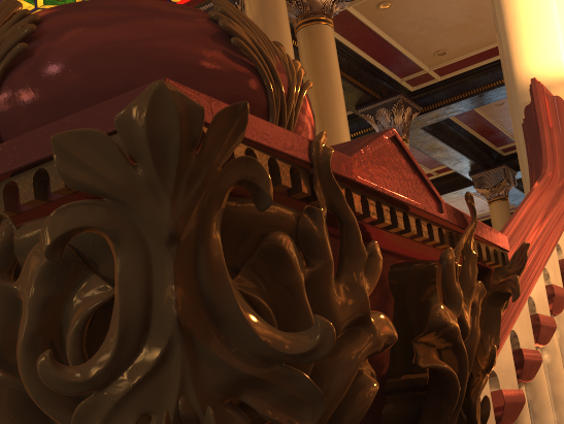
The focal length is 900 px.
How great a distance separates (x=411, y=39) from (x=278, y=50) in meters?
10.7

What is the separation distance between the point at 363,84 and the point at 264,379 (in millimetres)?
11328

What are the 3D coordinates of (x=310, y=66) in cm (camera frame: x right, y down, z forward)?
(26, -131, 856)

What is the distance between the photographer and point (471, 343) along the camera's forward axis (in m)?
0.69

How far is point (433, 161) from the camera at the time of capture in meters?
15.5

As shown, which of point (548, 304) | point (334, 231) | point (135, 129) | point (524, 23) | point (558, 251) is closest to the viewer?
point (135, 129)

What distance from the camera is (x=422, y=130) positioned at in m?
13.2

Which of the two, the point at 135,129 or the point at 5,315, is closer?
the point at 135,129

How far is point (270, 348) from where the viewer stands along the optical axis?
45 centimetres

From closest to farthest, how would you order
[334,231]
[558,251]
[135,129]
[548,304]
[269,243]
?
[135,129]
[269,243]
[334,231]
[548,304]
[558,251]

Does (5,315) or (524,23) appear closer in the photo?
(5,315)

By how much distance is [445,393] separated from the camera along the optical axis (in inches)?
25.4

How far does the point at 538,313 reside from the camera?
1.52 m

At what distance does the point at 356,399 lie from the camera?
1.72 feet

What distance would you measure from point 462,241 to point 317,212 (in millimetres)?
206

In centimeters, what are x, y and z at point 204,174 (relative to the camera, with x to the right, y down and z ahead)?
(-4, -2, 43)

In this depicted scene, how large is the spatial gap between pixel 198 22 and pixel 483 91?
1192 centimetres

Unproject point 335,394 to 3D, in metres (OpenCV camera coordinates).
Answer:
(0.03, 0.10, 0.50)

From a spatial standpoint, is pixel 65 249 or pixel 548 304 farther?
pixel 548 304

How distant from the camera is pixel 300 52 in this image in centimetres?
869

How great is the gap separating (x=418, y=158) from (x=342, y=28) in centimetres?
497

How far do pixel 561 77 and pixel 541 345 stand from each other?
3.05 ft

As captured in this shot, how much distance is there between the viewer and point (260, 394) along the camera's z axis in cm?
46
